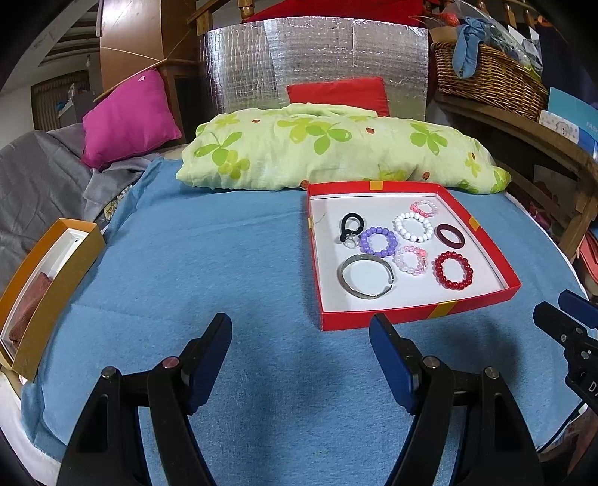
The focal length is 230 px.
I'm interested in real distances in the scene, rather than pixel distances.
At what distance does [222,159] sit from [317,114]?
436 mm

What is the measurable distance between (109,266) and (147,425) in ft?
0.996

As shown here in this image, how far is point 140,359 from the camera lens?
19.5 cm

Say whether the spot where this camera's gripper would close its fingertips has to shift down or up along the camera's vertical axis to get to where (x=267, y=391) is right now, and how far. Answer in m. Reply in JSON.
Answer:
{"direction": "down", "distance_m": 0.083}

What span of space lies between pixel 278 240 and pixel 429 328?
0.755ft

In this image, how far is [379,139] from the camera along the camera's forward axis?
38.7 cm

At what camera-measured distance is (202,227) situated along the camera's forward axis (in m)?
0.373

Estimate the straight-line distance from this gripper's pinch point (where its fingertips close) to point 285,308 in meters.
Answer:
0.112

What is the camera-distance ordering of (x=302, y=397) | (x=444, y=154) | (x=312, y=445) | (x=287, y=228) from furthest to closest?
(x=444, y=154) → (x=287, y=228) → (x=302, y=397) → (x=312, y=445)

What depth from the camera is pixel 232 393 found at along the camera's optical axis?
0.173 metres

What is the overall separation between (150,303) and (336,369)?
0.243m

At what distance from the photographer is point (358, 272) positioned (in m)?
0.262

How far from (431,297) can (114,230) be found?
61.4 centimetres

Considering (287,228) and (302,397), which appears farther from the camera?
(287,228)

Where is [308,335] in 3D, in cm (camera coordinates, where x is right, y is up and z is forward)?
(0.9, -7.6, 21.4)

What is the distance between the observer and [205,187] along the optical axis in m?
0.498

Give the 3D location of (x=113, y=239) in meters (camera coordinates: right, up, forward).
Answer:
(-0.409, 0.038, 0.383)

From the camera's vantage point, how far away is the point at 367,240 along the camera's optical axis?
29.5 centimetres

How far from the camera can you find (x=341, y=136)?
1.279 feet

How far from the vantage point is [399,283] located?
0.244 m

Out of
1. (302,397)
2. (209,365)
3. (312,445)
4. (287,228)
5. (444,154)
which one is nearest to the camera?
(209,365)

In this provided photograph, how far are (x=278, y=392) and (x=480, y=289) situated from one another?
265 millimetres

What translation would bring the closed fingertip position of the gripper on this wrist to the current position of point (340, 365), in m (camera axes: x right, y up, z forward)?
(0.038, -0.063, 0.057)

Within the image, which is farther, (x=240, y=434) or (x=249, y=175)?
(x=249, y=175)

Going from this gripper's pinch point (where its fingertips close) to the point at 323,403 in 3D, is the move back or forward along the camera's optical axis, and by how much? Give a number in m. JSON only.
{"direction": "forward", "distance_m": 0.035}

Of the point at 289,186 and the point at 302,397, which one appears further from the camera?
the point at 289,186

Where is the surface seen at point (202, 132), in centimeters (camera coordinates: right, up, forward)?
(-23.9, 30.8, 47.3)
